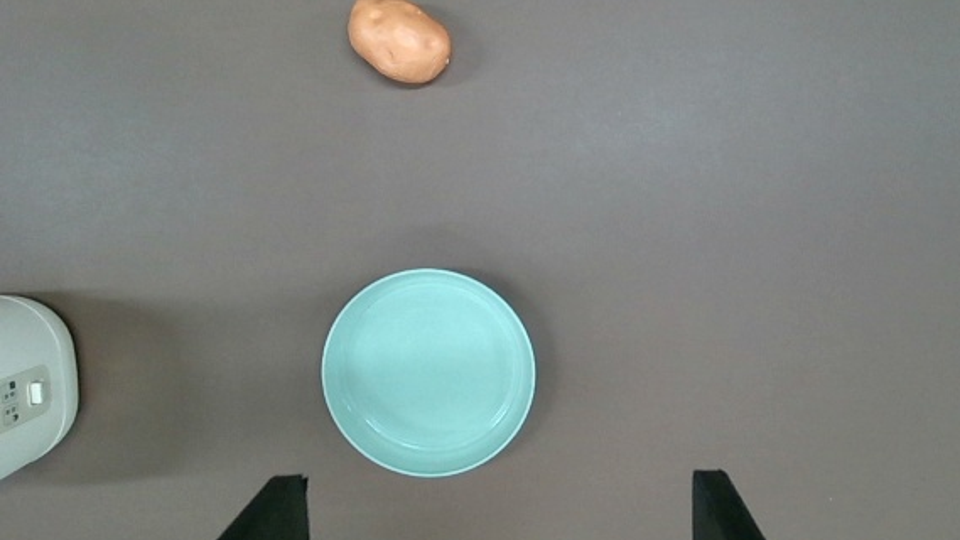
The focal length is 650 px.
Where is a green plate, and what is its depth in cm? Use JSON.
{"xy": [431, 370], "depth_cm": 62.2}
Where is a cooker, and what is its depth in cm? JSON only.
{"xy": [34, 377], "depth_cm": 55.3}
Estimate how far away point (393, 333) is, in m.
0.62
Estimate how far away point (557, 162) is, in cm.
61.6
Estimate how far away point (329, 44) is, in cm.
60.3
